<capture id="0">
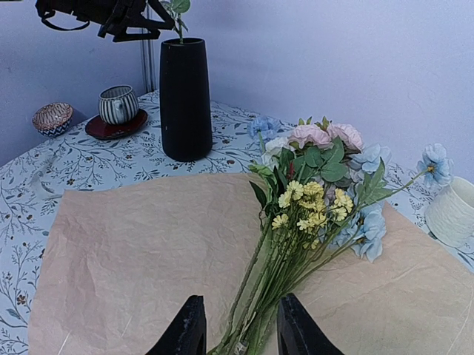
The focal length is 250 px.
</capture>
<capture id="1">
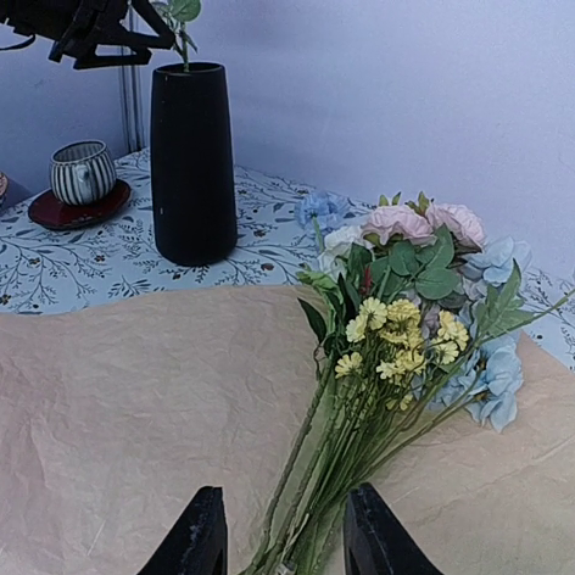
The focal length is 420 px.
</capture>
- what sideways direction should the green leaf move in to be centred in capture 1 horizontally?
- Left
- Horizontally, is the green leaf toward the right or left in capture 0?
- Right
